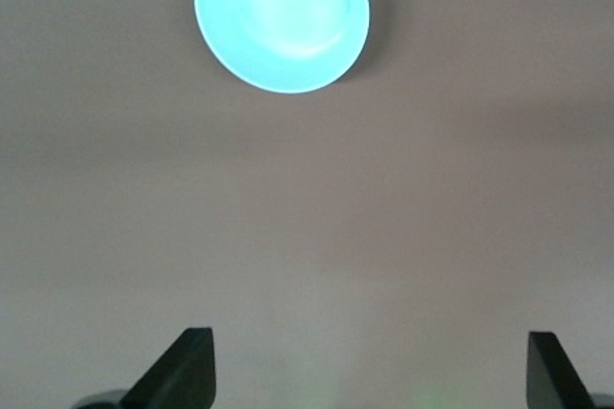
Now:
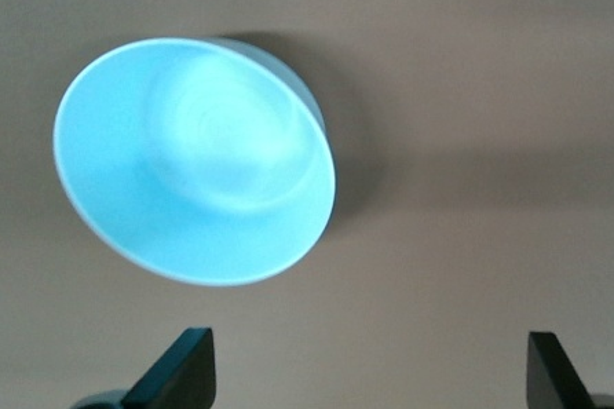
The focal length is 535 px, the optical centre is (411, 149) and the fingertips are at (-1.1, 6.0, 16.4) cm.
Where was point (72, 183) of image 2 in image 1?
[201, 13]
